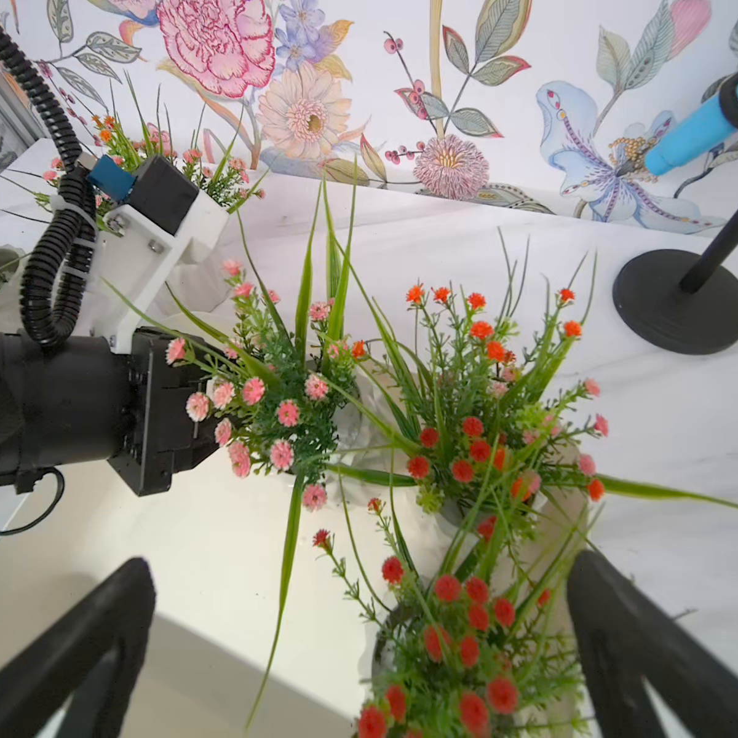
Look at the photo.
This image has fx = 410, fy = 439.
- Which way must you shift to be aligned with the red gypsophila at (467, 631): left or right?
= right
- How far must the jaws travel forward to reach the level of the red gypsophila at (467, 631)? Give it in mm. Number only.
= 36
